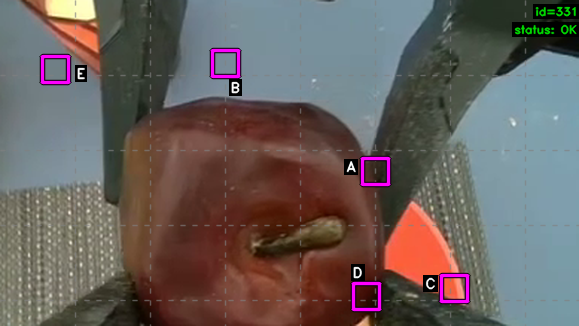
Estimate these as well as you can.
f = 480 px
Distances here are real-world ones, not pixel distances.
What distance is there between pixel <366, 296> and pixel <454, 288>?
About 0.170 m.
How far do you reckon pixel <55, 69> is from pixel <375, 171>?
Approximately 0.306 m.
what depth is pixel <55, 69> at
It's 0.340 m away.
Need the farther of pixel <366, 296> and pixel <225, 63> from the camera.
Probably pixel <225, 63>.
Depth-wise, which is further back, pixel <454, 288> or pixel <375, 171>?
Pixel <454, 288>.
